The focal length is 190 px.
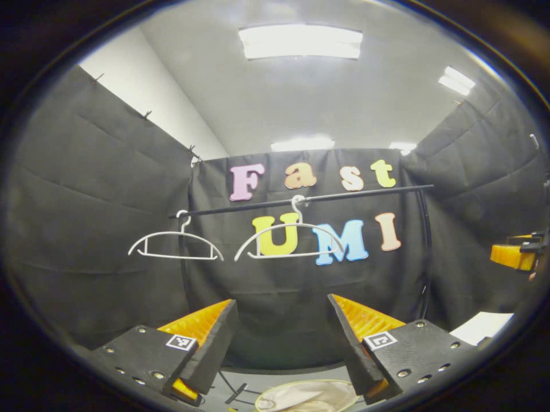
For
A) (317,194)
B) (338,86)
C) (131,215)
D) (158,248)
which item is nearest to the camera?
(131,215)

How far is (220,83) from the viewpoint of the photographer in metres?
1.65

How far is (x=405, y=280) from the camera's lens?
0.87 meters

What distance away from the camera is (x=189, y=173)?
1.47 metres

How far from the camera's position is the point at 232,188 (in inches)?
54.86

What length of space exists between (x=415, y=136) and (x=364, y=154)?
1863 mm

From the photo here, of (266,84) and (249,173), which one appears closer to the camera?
(249,173)

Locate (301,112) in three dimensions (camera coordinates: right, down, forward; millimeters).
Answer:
(362, -1475, 2214)

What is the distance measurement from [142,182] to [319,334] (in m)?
1.54

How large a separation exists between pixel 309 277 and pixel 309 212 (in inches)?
19.87

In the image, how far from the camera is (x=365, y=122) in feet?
7.24

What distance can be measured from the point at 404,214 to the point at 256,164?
47.92 inches

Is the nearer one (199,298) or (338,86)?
(199,298)

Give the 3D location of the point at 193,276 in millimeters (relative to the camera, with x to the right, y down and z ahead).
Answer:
(-549, 534, 1064)

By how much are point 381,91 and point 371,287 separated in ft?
8.02

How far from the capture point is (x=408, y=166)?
1.16 m

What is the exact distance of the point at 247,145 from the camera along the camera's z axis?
2876 mm

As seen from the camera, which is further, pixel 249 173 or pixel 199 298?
pixel 249 173

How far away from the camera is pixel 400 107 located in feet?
5.65

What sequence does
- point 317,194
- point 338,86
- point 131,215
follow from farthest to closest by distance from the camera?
point 338,86 → point 317,194 → point 131,215

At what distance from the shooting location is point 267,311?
941mm

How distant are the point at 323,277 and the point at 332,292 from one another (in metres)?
0.13

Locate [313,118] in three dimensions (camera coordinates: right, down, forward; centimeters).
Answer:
(54.8, -142.7, 231.4)
